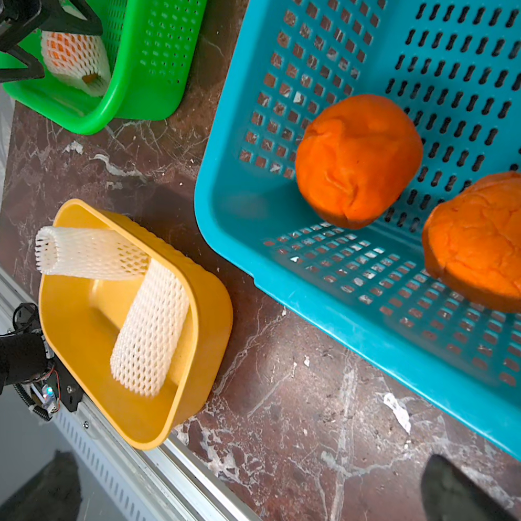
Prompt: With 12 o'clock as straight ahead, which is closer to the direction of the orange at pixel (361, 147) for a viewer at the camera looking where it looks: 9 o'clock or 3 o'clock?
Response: 3 o'clock

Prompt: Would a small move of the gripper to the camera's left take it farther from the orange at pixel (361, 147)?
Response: yes

